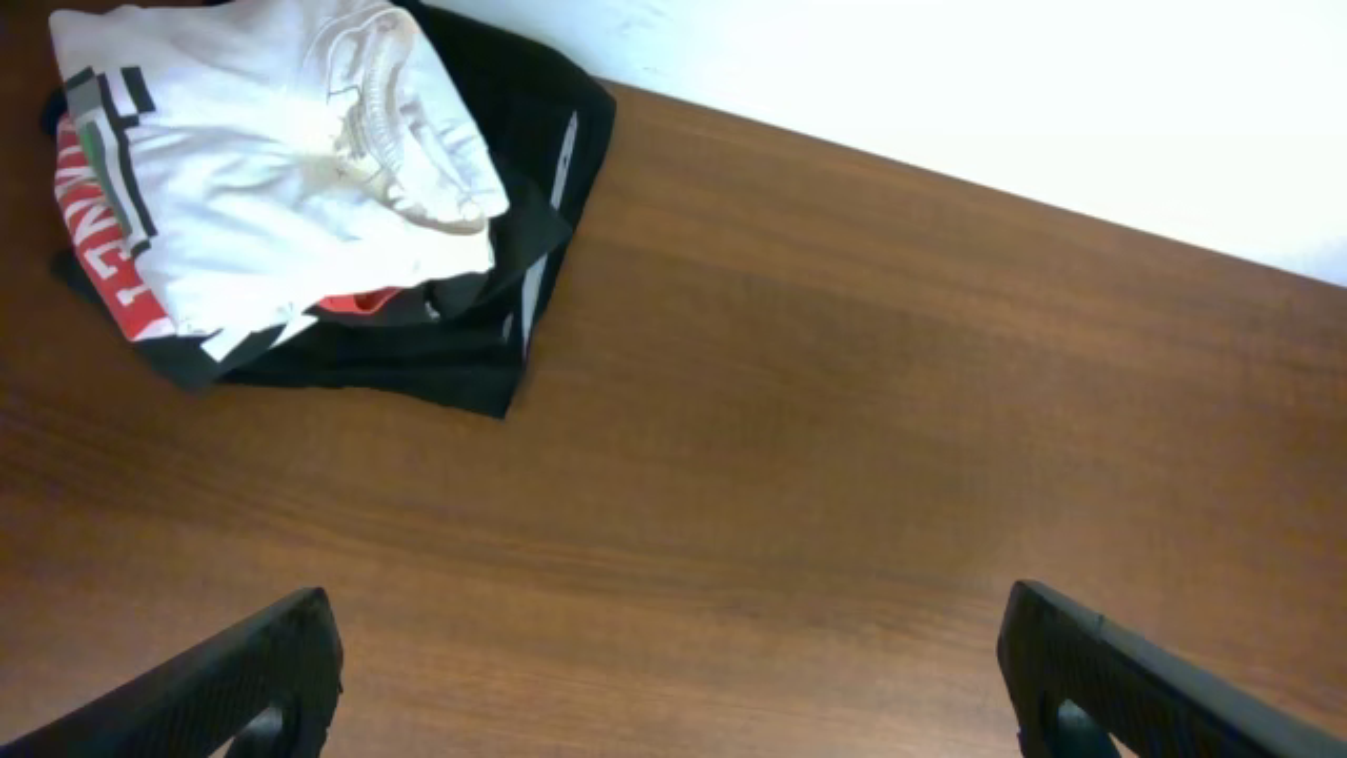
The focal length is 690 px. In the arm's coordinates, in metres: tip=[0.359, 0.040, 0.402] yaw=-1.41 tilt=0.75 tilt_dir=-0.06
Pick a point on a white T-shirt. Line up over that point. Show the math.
White T-shirt: at (276, 156)
Where the gripper would land: (558, 582)
Offset right in the picture ≈ -0.183 m
Offset up in the picture ≈ 0.240 m
Picture right, in the arm's axes = (cos(yaw), sin(yaw)) = (cos(-1.41), sin(-1.41)) = (0.160, -0.987)
Picture up, in the arm's axes = (-sin(yaw), cos(yaw)) = (0.987, 0.160)
Move = offset right * picture right + offset up * picture up = -0.183 * (0.160, -0.987) + 0.240 * (0.987, 0.160) = (0.208, 0.219) m
New position = tip + move = (0.359, 0.040) + (0.208, 0.219) = (0.567, 0.259) m
Length of the move = sqrt(0.208^2 + 0.219^2) = 0.302 m
Lined up to begin with (within 0.02 m)? 0.302 >= 0.02, so no
